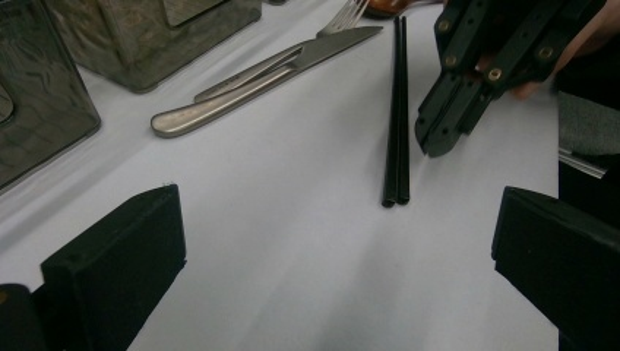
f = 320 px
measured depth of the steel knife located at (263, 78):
23.1 centimetres
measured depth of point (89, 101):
18.2 centimetres
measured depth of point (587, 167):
101.5 centimetres
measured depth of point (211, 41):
25.0 centimetres
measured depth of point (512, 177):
20.4 centimetres
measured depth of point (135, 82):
20.9 centimetres
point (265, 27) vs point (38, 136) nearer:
point (38, 136)
